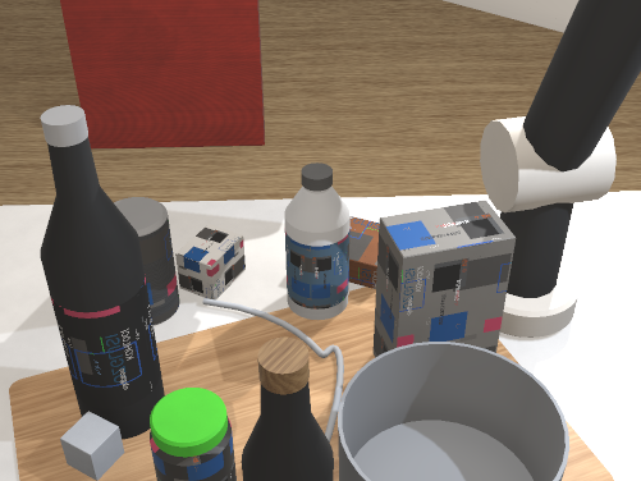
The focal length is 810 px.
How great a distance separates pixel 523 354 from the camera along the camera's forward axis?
80.3cm

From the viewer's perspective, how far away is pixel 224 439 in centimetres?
59.6

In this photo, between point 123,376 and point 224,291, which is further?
point 224,291

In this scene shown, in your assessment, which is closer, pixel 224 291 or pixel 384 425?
pixel 384 425

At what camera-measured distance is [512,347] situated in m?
0.812

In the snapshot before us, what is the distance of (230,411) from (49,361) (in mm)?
195

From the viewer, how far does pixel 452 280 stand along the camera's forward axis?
0.689 m

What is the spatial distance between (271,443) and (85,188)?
0.232m

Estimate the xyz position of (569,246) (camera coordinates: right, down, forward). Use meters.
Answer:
(0.287, 0.006, 0.943)

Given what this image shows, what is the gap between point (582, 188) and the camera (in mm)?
731

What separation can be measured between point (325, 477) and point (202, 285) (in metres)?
0.379

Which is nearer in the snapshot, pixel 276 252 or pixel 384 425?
pixel 384 425

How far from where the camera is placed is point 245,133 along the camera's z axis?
2.306 meters

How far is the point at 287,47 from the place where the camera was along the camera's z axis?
2.882 m

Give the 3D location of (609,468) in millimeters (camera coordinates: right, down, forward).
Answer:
(244, 193, 696)

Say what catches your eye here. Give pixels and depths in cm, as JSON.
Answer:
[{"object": "box", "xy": [442, 276], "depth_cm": 68.3}, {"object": "bottle", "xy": [317, 247], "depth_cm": 78.3}, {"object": "pot", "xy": [448, 440], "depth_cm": 71.2}]

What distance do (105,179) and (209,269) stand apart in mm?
1444

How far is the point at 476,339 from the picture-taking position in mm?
742
